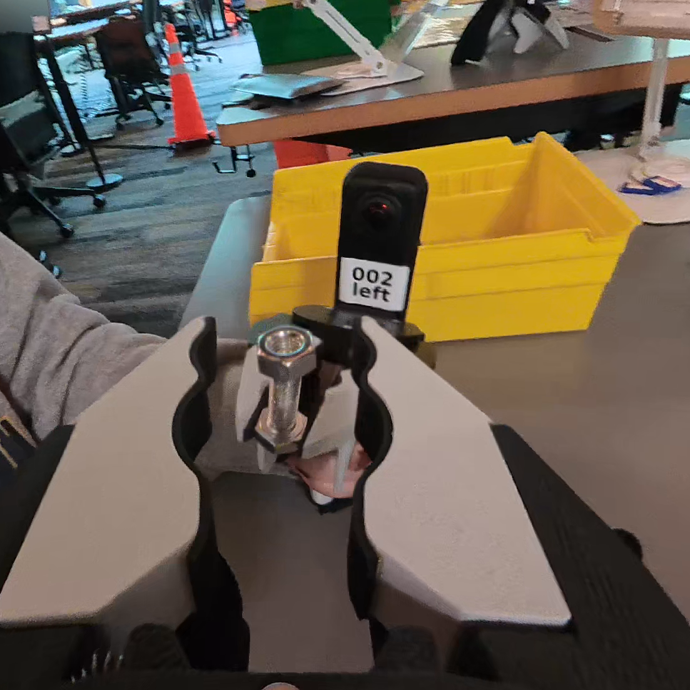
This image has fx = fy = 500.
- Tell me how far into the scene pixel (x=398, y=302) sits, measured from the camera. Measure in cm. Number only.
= 31.1
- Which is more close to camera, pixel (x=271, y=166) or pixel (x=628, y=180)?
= pixel (x=628, y=180)
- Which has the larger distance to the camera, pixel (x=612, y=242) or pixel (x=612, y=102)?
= pixel (x=612, y=102)
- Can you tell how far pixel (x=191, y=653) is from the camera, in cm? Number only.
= 26.1
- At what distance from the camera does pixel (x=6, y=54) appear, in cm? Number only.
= 213.7
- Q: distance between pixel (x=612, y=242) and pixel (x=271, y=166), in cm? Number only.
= 282.1
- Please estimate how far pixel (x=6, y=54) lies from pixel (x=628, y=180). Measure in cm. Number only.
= 261.6
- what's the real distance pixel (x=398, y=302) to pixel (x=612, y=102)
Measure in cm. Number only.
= 64.0
